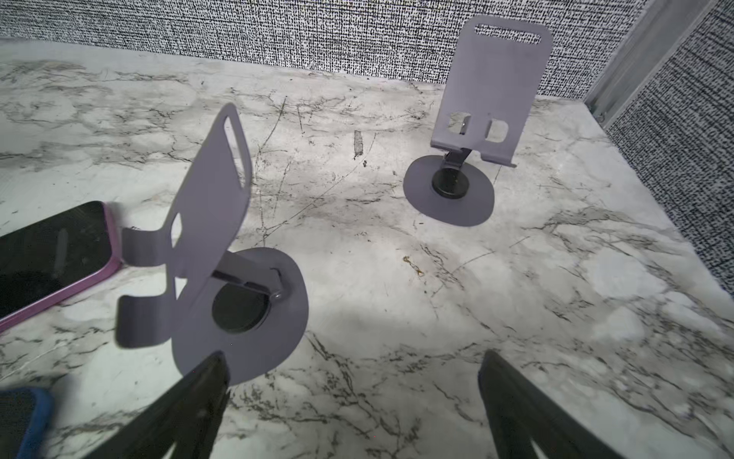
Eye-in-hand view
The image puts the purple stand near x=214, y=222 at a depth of 3.6 inches.
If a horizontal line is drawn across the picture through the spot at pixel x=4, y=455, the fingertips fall above it.
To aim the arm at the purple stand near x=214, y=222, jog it 2.0 inches left and 1.9 inches up.
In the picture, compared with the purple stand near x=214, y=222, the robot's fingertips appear lower.
